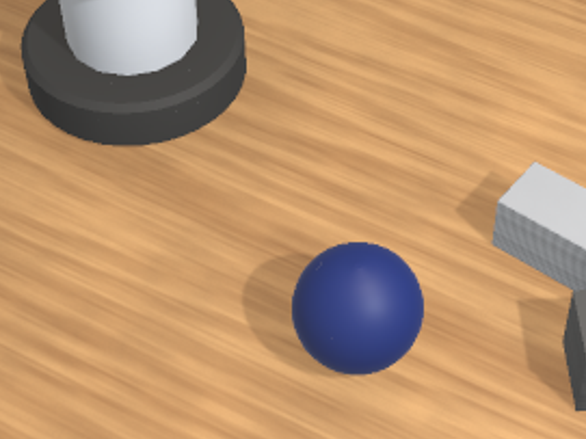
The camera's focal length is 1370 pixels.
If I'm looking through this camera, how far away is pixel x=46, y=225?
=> 778 millimeters
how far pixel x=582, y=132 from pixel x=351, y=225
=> 159 millimeters
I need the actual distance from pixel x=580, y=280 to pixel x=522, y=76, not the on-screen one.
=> 174 millimeters
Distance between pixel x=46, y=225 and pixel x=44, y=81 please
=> 89 millimeters
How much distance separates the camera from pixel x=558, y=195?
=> 733 millimeters
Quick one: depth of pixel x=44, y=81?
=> 806 millimeters
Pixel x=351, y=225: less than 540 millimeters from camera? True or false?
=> False
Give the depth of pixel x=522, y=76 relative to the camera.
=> 850 millimeters
